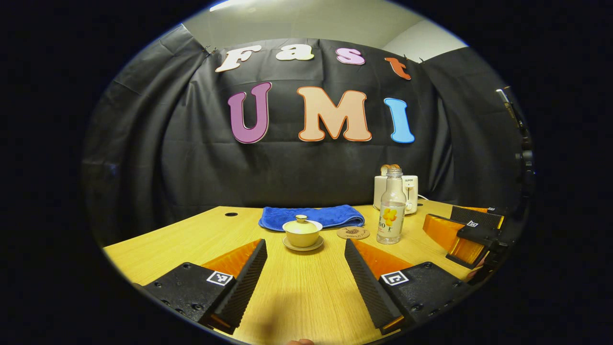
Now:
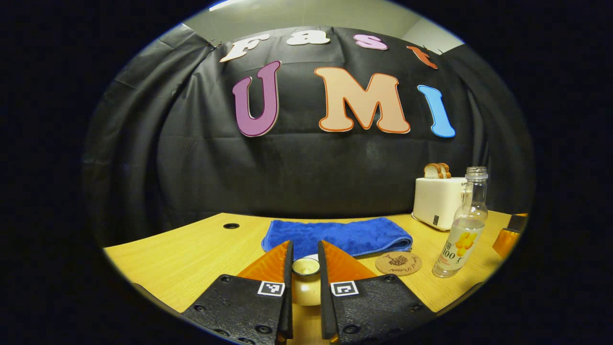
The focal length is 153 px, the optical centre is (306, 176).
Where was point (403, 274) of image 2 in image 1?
[354, 239]
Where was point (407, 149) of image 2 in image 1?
[368, 153]
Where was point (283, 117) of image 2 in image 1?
[271, 128]
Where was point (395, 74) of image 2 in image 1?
[365, 89]
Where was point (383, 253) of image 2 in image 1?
[343, 227]
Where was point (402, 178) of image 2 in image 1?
[363, 175]
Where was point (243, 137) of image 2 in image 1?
[237, 143]
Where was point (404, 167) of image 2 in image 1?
[365, 167]
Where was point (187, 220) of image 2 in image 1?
[189, 214]
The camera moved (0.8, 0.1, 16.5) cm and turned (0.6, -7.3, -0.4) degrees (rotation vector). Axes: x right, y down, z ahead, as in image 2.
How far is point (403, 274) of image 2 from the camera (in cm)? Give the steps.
Match in image 1: (354, 239)
Lens distortion: too large to triangulate
Depth by eye ≈ 16.0 cm
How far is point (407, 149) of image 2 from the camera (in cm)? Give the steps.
Match in image 1: (368, 153)
Lens distortion: too large to triangulate
Depth by eye ≈ 46.6 cm
